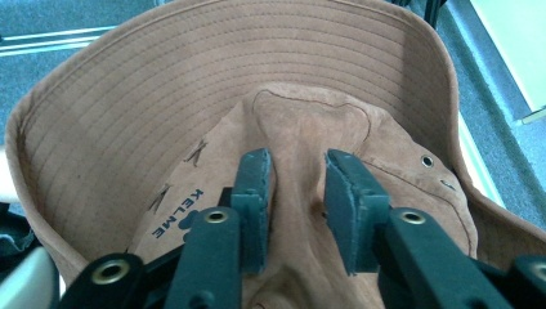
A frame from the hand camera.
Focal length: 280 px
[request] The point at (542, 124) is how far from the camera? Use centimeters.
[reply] 125.1
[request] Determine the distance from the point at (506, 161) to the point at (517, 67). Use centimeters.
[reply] 41.1
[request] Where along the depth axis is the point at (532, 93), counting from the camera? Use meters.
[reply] 1.173
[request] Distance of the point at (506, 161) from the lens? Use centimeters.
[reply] 116.7
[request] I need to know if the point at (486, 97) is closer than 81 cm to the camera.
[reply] no
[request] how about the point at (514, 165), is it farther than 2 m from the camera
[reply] no
